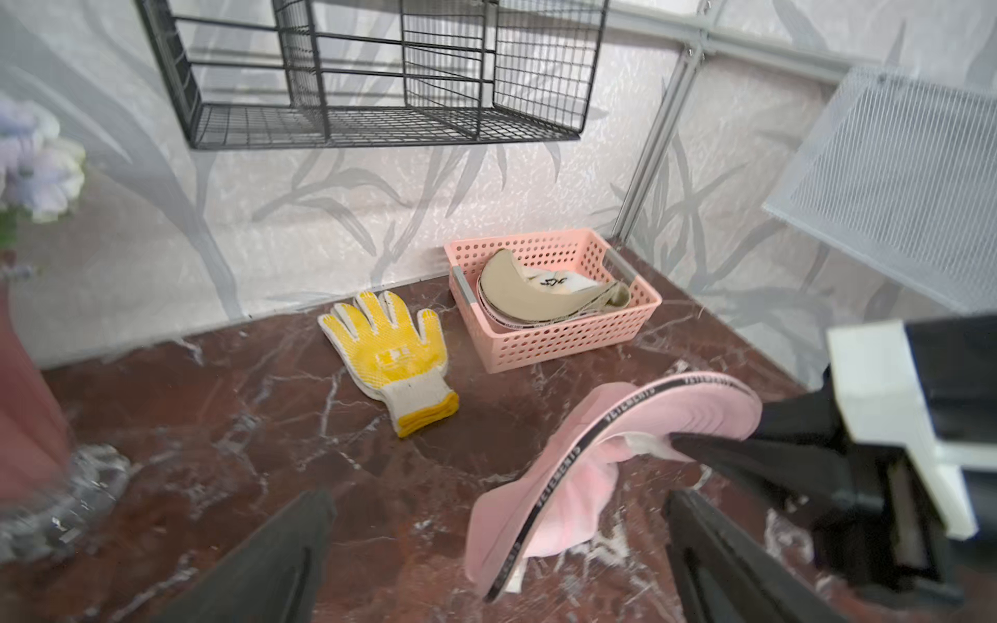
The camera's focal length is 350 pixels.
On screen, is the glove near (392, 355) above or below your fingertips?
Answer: Above.
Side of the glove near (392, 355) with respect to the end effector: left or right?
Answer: Left.
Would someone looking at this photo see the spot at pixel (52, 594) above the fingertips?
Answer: No.
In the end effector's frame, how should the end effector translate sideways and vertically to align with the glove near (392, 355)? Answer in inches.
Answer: 5.5 in left; 7.0 in down.
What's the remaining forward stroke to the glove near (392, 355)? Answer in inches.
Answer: ~13.1 in.
